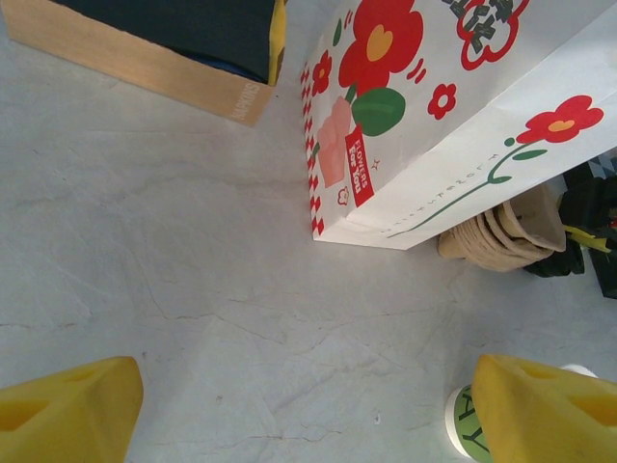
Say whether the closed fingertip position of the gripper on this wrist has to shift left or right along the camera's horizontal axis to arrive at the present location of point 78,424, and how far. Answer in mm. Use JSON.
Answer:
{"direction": "left", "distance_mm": 42}

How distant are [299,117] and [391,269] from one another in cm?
18.8

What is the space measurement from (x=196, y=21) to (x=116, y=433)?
33.5cm

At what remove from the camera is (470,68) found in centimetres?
20.6

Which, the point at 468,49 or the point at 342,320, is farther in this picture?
the point at 342,320

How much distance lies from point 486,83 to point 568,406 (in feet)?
0.579

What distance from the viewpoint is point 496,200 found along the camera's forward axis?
29.5 cm

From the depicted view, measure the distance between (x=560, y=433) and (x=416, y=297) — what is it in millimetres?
331

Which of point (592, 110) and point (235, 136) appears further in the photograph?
point (235, 136)

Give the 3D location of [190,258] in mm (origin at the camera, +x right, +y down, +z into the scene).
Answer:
(-88, 20, 296)

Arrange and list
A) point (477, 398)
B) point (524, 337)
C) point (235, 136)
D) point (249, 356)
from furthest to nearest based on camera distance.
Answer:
point (524, 337)
point (235, 136)
point (249, 356)
point (477, 398)

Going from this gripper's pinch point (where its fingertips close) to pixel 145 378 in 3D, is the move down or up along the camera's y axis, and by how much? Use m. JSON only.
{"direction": "down", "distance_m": 0.062}

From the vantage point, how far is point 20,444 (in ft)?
0.186

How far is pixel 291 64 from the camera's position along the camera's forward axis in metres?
0.433

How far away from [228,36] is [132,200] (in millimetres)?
170

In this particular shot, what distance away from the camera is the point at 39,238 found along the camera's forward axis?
0.832 ft

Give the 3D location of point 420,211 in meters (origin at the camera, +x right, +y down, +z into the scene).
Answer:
(0.093, -0.017, 0.300)

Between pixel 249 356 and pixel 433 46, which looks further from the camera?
pixel 249 356

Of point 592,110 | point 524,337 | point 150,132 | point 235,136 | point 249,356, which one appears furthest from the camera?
point 524,337

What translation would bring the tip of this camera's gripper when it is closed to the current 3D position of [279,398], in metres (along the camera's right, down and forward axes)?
(-0.019, 0.090, 0.193)

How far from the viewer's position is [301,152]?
0.389 metres

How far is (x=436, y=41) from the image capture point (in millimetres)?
233

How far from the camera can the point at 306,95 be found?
410 mm

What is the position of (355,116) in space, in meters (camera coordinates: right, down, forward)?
(0.042, -0.095, 0.308)

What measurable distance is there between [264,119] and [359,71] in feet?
0.372

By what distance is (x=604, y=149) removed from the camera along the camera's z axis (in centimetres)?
23.6

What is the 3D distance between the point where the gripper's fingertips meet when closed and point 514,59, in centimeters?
18.0
